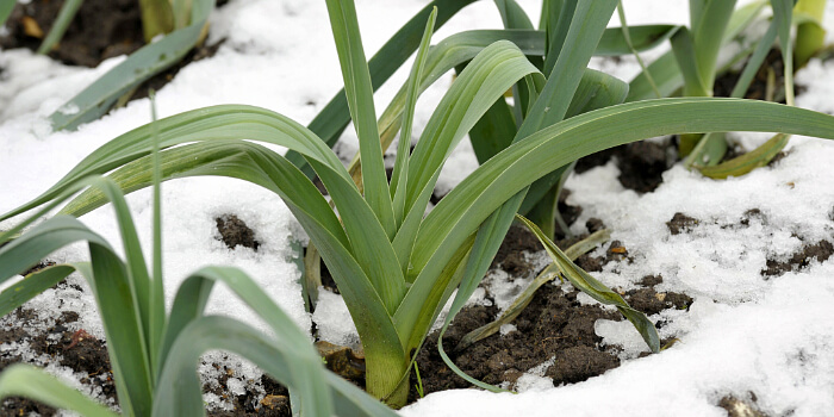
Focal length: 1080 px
**Question:** Depth of the green leaf at (458, 124) from the viewer?
**Answer:** That's 32.9 inches.

